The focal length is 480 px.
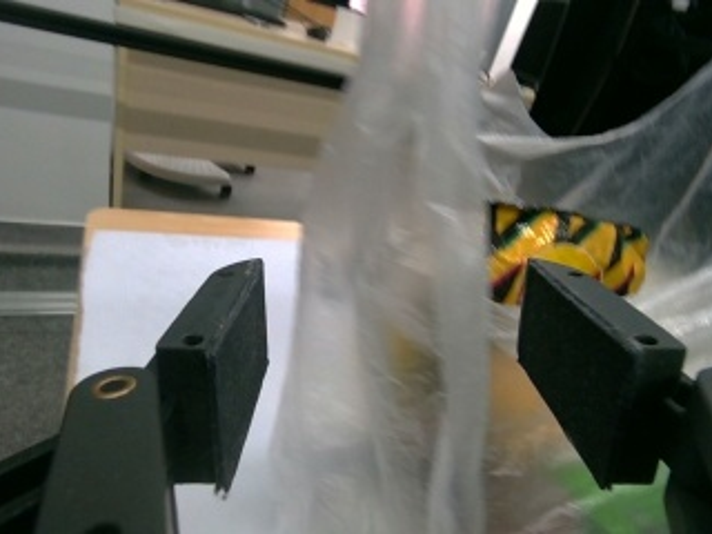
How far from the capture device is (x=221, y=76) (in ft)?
4.659

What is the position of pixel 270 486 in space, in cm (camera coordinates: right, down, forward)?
(-5.4, 13.7, 29.9)

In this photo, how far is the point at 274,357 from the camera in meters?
0.403

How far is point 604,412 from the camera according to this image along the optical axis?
0.079m

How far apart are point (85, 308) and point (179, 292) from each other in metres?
0.080

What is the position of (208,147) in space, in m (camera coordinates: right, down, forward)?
(-0.474, -0.382, 1.525)

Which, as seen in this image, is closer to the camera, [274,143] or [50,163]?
[50,163]

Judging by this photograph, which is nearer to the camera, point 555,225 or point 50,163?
point 555,225

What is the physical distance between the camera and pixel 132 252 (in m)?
0.471

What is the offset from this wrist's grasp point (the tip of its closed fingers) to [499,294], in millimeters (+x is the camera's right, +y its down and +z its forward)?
(70, 9, 151)

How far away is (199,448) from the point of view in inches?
2.93

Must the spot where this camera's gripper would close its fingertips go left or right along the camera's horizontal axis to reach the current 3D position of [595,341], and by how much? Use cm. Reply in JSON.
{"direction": "right", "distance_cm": 3.3}

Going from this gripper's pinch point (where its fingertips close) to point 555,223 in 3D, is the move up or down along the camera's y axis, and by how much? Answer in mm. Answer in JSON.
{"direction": "up", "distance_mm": 31}

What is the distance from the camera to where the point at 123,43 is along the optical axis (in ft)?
3.299

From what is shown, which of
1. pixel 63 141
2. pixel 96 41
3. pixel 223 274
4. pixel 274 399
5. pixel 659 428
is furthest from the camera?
pixel 63 141

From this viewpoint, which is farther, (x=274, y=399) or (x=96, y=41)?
(x=96, y=41)

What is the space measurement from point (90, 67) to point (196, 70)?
281mm

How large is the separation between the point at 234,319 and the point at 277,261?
0.461m

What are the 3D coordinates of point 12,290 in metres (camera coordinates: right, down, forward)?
(-0.906, 0.062, 1.231)

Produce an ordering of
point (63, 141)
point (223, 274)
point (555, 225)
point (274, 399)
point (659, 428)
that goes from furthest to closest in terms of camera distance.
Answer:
point (63, 141)
point (274, 399)
point (555, 225)
point (223, 274)
point (659, 428)

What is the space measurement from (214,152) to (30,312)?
0.707 metres

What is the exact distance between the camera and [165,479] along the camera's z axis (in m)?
0.051

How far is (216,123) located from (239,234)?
104.7 cm

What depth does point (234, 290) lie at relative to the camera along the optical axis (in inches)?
3.51

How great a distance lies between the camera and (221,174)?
1993mm

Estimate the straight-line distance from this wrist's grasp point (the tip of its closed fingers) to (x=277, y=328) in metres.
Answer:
0.337

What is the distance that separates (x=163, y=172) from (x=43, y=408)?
1.142 m
